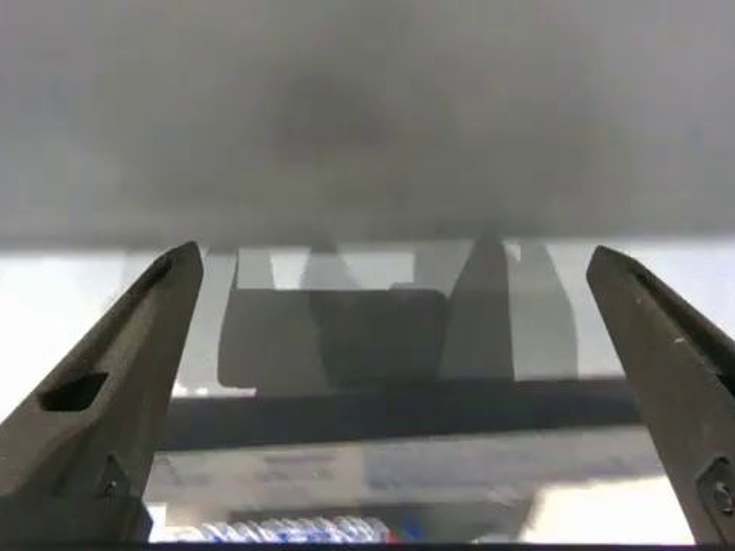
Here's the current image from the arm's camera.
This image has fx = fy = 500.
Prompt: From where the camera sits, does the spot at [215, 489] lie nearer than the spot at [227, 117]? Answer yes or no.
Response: Yes.

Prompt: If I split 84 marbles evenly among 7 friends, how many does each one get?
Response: Each friend gets 12 marbles.

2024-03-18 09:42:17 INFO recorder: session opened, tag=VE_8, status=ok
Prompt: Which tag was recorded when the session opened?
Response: VE_8

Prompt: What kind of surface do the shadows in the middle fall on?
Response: They fall on a pale, whitish surface.

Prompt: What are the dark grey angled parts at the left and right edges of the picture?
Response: the gripper's fingers

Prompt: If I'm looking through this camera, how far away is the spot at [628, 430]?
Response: About 6.6 inches.

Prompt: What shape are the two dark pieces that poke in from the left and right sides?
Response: long and tapered

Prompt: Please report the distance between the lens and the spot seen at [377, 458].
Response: About 6.5 inches.

